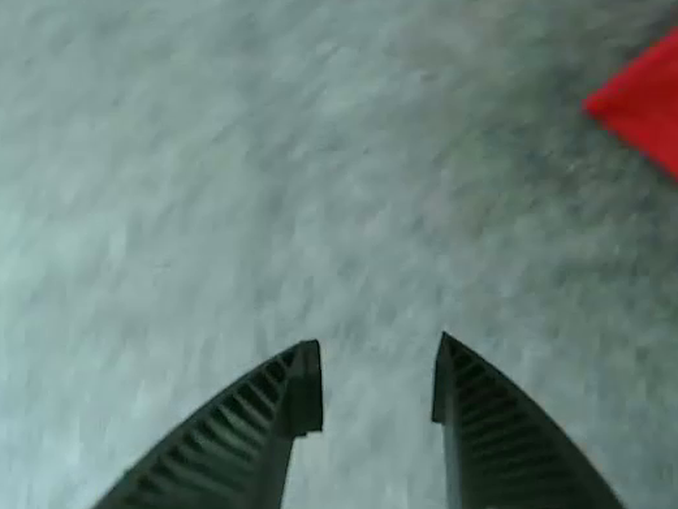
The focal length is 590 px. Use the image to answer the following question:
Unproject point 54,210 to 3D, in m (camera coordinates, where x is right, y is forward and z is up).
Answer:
(-0.142, 0.299, 0.022)

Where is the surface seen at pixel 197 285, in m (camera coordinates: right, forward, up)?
(-0.067, 0.280, -0.015)

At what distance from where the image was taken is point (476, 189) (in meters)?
0.25

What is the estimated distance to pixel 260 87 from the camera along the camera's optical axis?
274 millimetres

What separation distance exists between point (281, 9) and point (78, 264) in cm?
15.8

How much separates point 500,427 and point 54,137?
0.28 metres

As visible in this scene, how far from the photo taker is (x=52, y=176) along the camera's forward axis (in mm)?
299

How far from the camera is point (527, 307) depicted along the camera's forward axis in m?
0.25

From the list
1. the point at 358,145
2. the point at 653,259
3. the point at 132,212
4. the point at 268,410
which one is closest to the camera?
the point at 268,410

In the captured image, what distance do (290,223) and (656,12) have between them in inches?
6.92

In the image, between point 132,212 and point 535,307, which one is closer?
point 535,307

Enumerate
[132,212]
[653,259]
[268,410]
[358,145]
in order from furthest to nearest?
[132,212], [358,145], [653,259], [268,410]

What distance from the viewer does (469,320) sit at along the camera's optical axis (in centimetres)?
25.1

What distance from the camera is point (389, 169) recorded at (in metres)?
0.26

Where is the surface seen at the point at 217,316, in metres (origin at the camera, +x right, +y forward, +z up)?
(-0.057, 0.278, -0.029)

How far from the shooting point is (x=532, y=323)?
9.65 inches

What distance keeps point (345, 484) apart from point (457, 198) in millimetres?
136

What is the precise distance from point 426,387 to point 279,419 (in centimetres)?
15.6

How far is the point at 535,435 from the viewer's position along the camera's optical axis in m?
0.10

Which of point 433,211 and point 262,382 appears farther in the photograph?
point 433,211

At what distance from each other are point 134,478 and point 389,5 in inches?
9.05

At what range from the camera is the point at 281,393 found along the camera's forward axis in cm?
11.4

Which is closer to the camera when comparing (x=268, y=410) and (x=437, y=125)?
(x=268, y=410)
